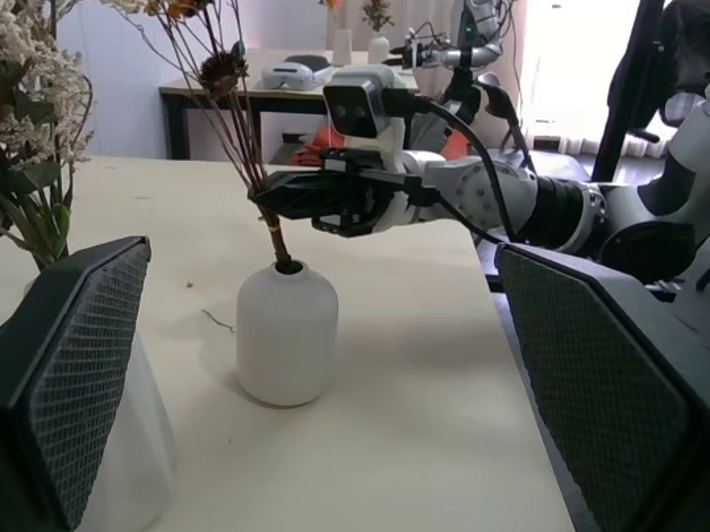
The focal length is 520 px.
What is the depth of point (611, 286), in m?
0.073
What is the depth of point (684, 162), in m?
0.375
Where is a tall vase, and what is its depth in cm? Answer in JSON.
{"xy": [286, 318], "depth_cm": 34.2}
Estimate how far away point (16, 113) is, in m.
0.205
